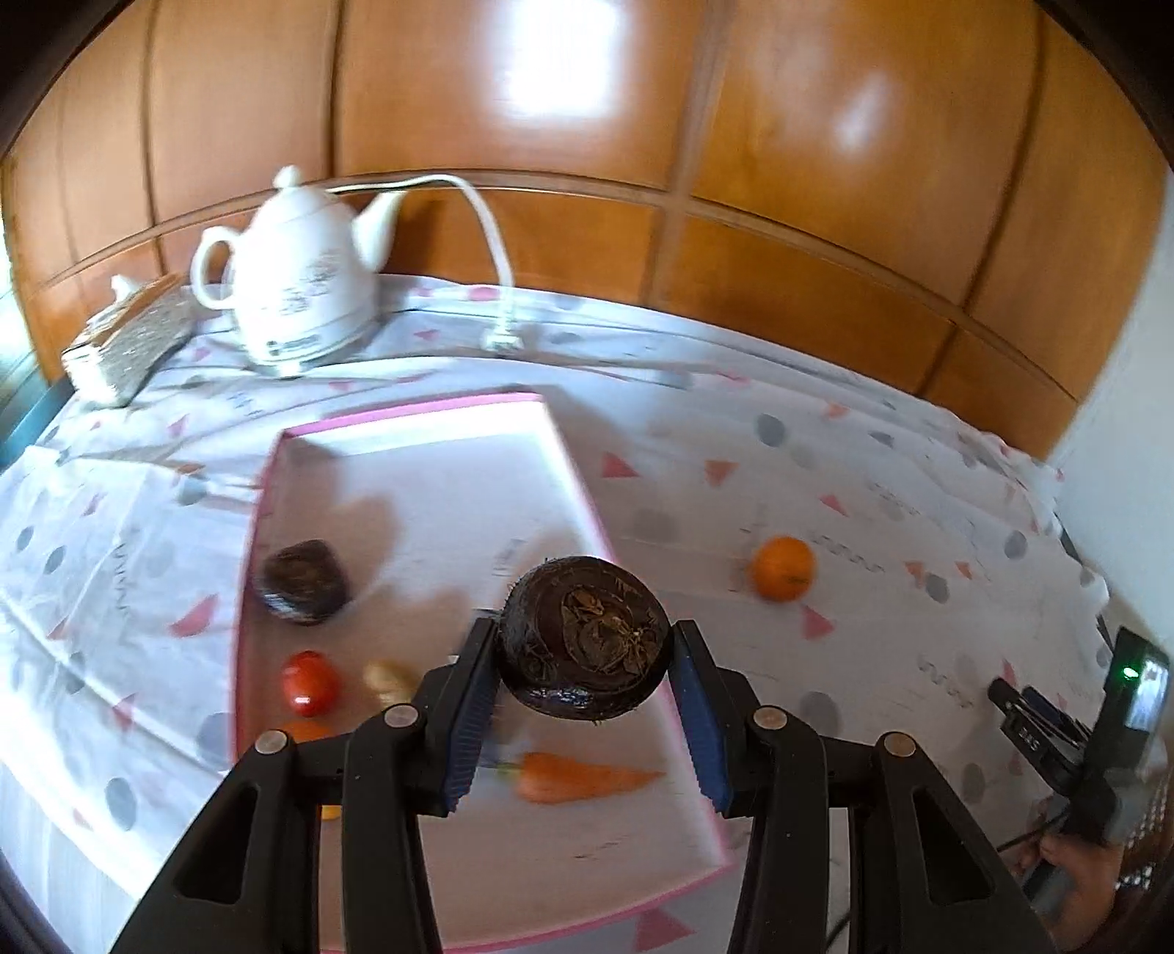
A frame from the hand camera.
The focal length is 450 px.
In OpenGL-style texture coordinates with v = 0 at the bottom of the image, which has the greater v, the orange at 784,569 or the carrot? the orange
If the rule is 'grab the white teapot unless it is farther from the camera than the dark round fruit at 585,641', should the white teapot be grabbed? no
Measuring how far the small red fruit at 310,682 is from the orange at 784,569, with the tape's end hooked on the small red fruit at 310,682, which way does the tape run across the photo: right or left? right
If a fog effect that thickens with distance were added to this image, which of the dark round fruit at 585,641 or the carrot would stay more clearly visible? the dark round fruit
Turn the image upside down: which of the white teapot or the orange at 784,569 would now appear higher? the orange
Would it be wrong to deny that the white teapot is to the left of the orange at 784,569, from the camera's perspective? yes
